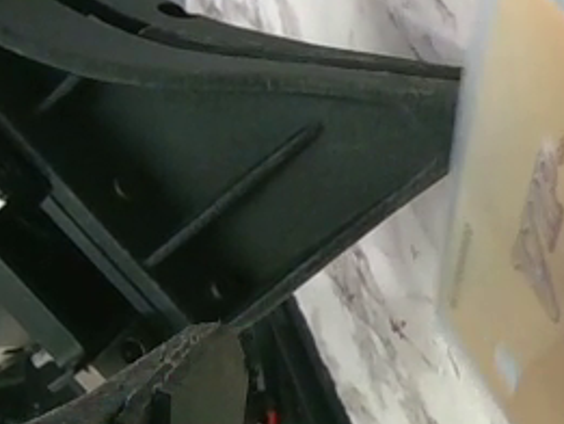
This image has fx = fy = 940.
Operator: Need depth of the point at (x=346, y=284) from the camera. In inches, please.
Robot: Roughly 13.1 in from the viewpoint.
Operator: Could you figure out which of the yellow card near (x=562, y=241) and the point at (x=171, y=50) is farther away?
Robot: The farther one is the point at (x=171, y=50).
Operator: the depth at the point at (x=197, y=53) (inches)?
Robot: 8.1 in or so.
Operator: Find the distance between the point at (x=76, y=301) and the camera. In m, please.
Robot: Roughly 0.216 m from the viewpoint.
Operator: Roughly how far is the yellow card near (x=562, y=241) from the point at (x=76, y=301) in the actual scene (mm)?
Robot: I'd say 112 mm.
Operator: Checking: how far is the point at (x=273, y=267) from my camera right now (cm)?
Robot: Looks like 21.1 cm.
